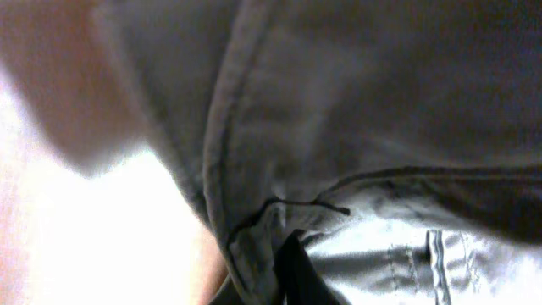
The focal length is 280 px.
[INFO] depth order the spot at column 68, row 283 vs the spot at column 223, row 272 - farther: the spot at column 223, row 272
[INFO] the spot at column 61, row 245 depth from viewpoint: 0.081m
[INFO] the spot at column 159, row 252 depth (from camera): 0.096m
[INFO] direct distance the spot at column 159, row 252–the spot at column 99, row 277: 0.022m
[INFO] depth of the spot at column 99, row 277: 0.094m
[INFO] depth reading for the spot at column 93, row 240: 0.083m
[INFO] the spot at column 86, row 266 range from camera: 0.089m
